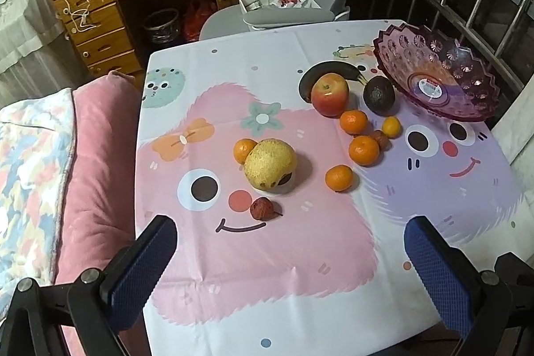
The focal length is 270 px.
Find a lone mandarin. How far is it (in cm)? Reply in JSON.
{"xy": [339, 178], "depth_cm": 36.4}
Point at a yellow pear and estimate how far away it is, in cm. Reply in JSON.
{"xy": [270, 165], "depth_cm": 33.9}
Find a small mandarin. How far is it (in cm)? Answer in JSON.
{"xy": [244, 150], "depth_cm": 38.0}
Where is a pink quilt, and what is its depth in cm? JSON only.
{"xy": [90, 178], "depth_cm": 52.6}
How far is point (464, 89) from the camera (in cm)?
48.2
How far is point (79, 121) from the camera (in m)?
0.603
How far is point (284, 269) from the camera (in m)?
0.324
